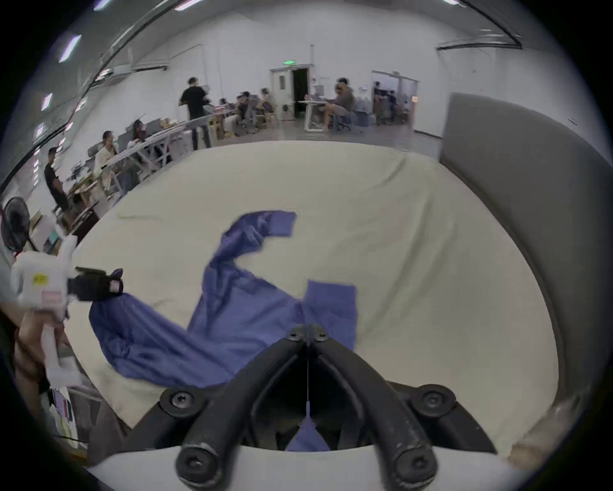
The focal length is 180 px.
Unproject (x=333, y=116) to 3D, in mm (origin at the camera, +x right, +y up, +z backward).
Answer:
(610, 2871, -3345)

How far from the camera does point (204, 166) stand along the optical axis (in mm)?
840

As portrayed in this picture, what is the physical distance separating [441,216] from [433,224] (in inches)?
2.93

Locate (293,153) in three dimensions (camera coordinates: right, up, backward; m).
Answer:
(-0.068, 0.477, -0.864)

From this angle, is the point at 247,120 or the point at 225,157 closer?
the point at 225,157

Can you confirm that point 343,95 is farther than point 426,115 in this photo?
No

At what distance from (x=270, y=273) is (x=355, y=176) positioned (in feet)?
1.642

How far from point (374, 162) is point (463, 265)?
0.631m

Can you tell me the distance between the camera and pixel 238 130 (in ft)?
12.637

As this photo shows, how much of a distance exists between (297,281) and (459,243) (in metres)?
0.441

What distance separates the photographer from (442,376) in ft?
0.590

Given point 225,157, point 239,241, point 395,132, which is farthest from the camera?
point 395,132

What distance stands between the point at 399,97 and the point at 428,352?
24.914 ft

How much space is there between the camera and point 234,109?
3.530 meters

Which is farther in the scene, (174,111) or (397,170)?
(174,111)

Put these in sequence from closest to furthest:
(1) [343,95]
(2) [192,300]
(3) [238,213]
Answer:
(2) [192,300] → (3) [238,213] → (1) [343,95]

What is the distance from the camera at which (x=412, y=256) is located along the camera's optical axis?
1.159 ft

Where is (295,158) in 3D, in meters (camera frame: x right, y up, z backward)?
(-0.050, 0.413, -0.800)

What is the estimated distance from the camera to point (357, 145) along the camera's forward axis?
1.004 meters

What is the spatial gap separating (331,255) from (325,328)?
0.153m

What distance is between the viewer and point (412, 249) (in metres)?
0.367

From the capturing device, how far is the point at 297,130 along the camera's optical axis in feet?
12.961

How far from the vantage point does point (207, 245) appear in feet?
1.286
